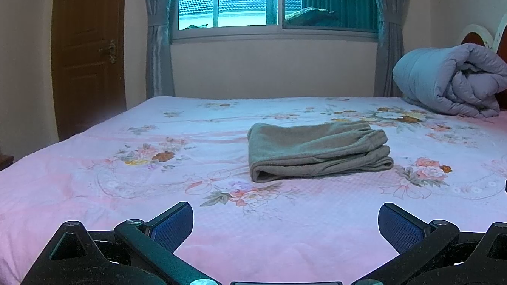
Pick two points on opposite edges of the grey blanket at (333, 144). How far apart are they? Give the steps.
True size ≈ 28.4 cm
Endpoints: (249, 153), (387, 140)
Size in pixels = √((387 − 249)² + (153 − 140)²) = 139 px
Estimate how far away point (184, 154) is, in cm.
64.0
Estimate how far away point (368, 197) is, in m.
0.431
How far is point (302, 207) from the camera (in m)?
0.401
